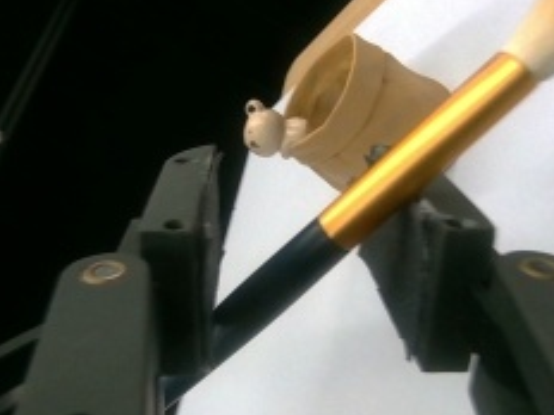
### depth check: pixel [337, 118] vs pixel [278, 409], which is farther
pixel [278, 409]

### Could you work out the distance between pixel [481, 20] and the tan cup seen at [354, 98] (cm)? Number only.
11.6

### Does the tan cup seen at [354, 98] fall at a range of less than 10cm from the camera?
no

### Find the distance between pixel [481, 20] and the camera. Report lengths in cm. Number only.
31.5

### Tell me the distance between the camera and pixel [247, 44]. Report lengths in cm. Number only.
146.6

